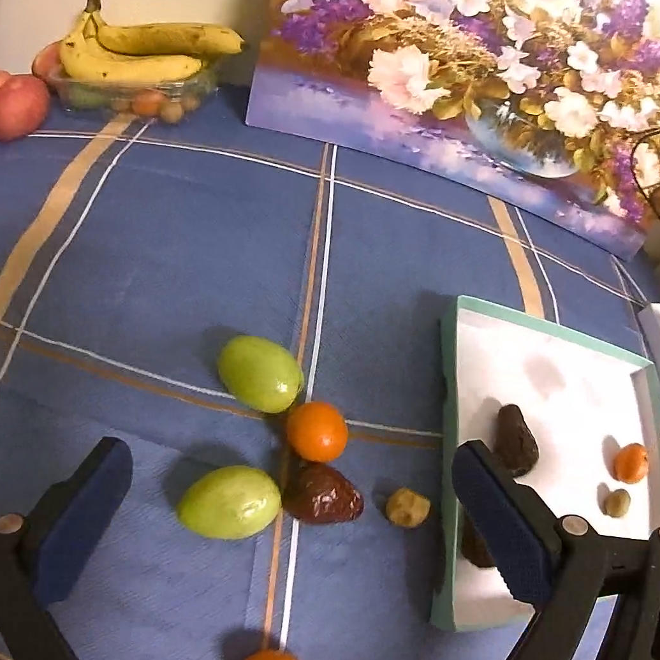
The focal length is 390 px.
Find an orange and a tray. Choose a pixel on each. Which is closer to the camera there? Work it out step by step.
Orange: at (316, 428), depth ~ 20.4 cm
Tray: at (586, 396), depth ~ 28.4 cm
Comparison: 20.4 < 28.4
Answer: orange
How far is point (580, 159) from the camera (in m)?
0.345
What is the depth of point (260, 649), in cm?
15.9
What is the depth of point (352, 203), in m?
0.338
